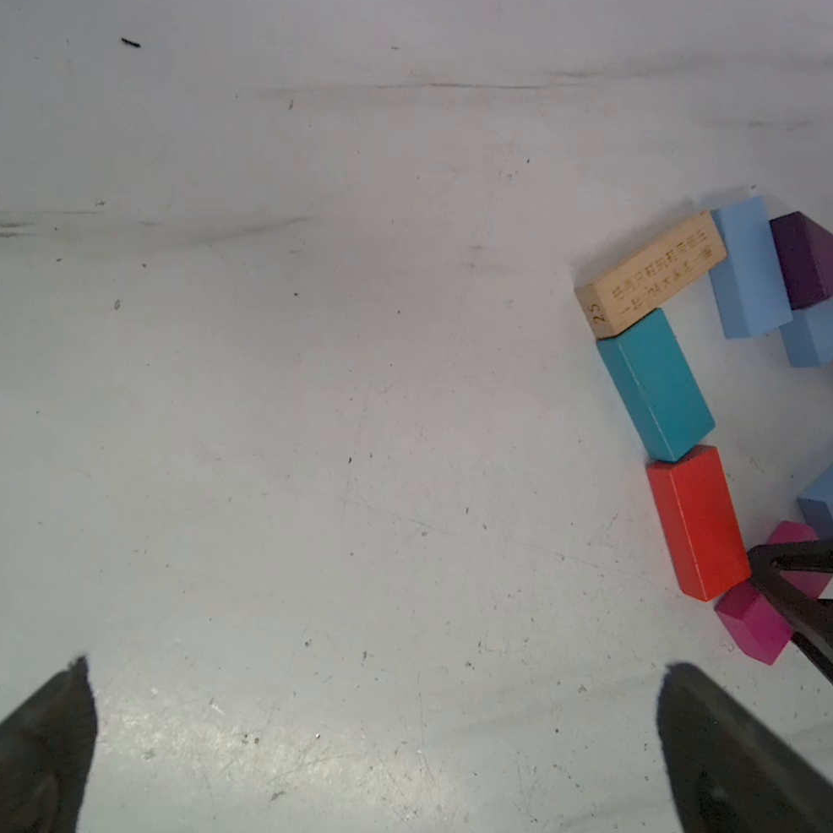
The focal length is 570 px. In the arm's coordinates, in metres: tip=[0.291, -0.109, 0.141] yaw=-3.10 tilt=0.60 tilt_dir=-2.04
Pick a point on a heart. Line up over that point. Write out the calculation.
Heart: at (654, 386)
Spot straight below the gripper: (243, 524)
Offset right in the image ~ 0.177 m
Offset up in the image ~ 0.048 m
Image right, in the arm's axes = (cos(yaw), sin(yaw)) = (cos(-3.10), sin(-3.10)) = (-0.999, -0.042)
Image up, in the arm's axes = (-sin(yaw), cos(yaw)) = (0.042, -0.999)
Move = offset right * image right + offset up * image up = 0.177 * (-0.999, -0.042) + 0.048 * (0.042, -0.999) = (-0.175, -0.055) m
New position = tip + move = (0.291, -0.109) + (-0.175, -0.055) = (0.116, -0.164) m
Length of the move = sqrt((-0.175)**2 + (-0.055)**2) = 0.183 m
Already lined up (within 0.02 m)? 0.183 >= 0.02, so no
